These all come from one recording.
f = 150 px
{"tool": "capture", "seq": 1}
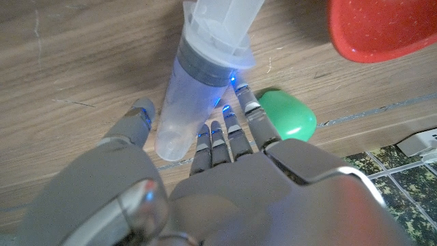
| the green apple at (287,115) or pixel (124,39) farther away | the green apple at (287,115) |
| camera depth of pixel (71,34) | 4.7 inches |
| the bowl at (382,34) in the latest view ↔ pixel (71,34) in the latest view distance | 9.9 inches |
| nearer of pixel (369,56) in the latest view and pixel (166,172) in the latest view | pixel (369,56) in the latest view |
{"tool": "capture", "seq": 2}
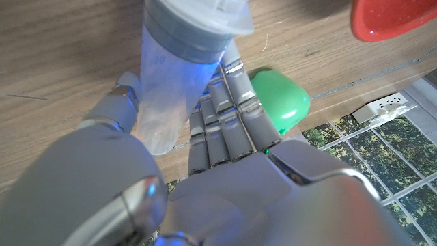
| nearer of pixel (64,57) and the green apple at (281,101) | pixel (64,57) |
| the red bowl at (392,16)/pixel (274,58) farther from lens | pixel (274,58) |
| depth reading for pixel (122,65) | 4.6 inches |
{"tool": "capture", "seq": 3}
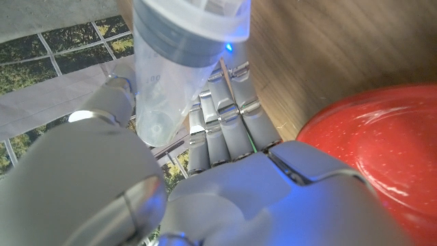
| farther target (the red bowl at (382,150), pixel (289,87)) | pixel (289,87) |
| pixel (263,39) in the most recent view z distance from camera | 7.6 inches |
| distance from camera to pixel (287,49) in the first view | 6.4 inches |
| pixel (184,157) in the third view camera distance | 23.6 inches |
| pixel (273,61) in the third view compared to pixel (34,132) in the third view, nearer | pixel (273,61) in the third view |
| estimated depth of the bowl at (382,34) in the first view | 5.0 inches |
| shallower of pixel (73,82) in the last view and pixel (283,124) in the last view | pixel (283,124) in the last view |
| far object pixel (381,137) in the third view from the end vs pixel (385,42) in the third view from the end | pixel (381,137) in the third view from the end |
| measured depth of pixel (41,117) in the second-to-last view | 5.1 inches |
